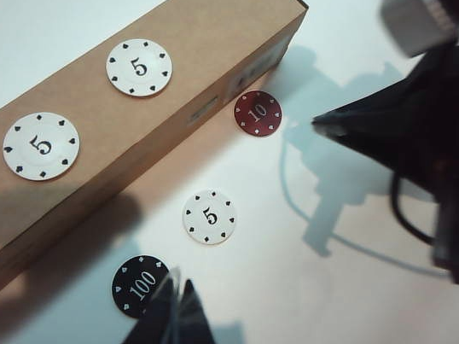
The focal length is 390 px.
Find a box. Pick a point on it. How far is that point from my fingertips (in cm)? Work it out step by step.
Where the fingertips would meet: at (176, 295), depth: about 9.5 cm
Box: at (225, 30), depth: about 25.1 cm
Ahead = object depth - fingertip depth = 25.1 - 9.5 = 15.6 cm
Right of the fingertips: about 1.6 cm
Down from the fingertips: about -10.9 cm
Straight-line distance = sqrt(ahead^2 + right^2 + down^2) = sqrt(15.6^2 + 1.6^2 + (-10.9)^2) = 19.1 cm
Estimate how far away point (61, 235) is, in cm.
25.2
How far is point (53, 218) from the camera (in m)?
0.214
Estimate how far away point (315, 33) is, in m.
0.341
